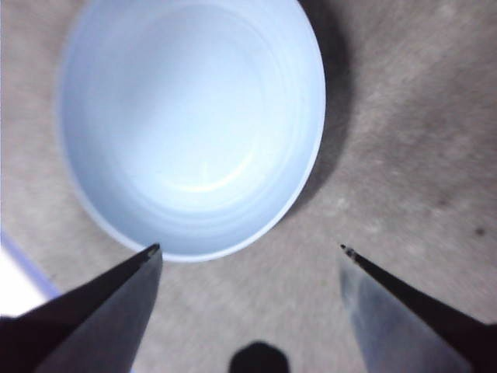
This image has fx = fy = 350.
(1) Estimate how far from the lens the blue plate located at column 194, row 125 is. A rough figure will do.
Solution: 25 cm, roughly.
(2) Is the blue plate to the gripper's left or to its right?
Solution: It's left for the blue plate.
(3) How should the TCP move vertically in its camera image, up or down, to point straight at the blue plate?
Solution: Camera frame says up.
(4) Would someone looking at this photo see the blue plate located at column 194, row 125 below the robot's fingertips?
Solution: No.
